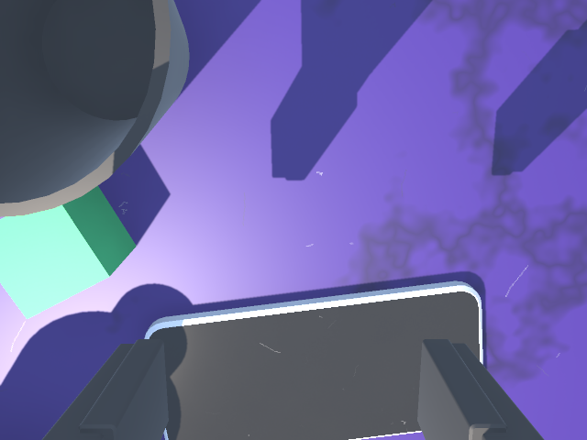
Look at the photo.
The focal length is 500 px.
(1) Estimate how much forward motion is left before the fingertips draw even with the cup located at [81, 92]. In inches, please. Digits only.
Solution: 2.8
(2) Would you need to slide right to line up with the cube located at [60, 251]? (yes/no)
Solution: No.
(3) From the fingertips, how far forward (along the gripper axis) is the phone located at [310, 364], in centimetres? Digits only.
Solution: 7.5
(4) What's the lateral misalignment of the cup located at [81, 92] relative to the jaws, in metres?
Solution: 0.080 left
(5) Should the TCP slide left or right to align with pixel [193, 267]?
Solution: left
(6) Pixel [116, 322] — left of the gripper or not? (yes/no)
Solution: Yes.
